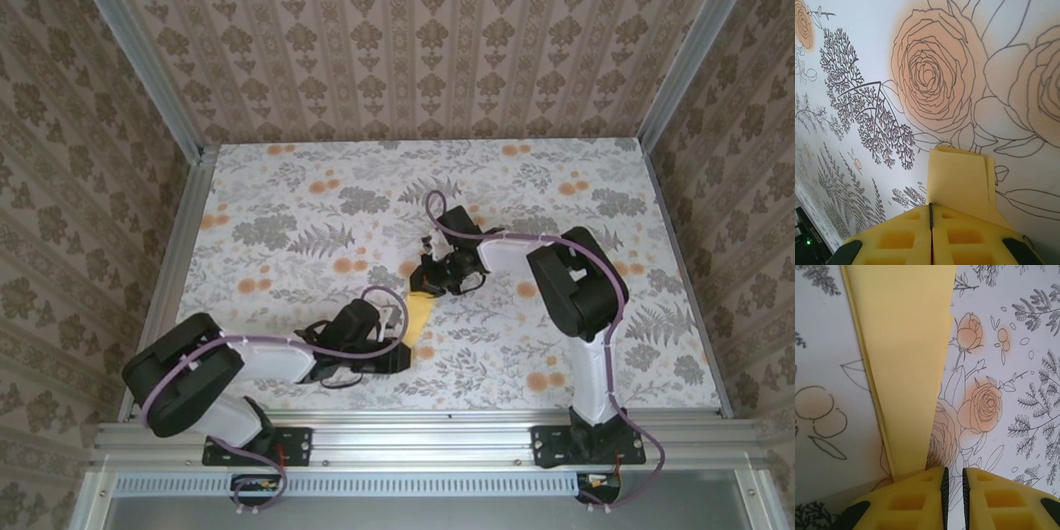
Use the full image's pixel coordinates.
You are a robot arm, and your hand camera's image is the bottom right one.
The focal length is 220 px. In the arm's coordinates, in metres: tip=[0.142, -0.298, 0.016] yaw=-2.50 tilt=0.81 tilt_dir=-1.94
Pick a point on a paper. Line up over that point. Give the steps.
Paper: at (905, 364)
Where the gripper would land: (945, 472)
Offset right in the picture: about -0.020 m
Offset up in the picture: about 0.048 m
Picture right, in the arm's axes = (cos(yaw), sin(yaw)) = (cos(-2.50), sin(-2.50)) = (-0.801, -0.598)
Picture up, in the arm's axes = (-sin(yaw), cos(yaw)) = (0.598, -0.801)
Move = offset right * picture right + offset up * picture up = -0.020 * (-0.801, -0.598) + 0.048 * (0.598, -0.801) = (0.045, -0.026) m
Goal = tip + move = (0.142, -0.298) + (0.045, -0.026) = (0.187, -0.324) m
Distance to move = sqrt(0.045^2 + (-0.026)^2) = 0.052 m
Already lined up (within 0.02 m)? 0.052 >= 0.02, so no
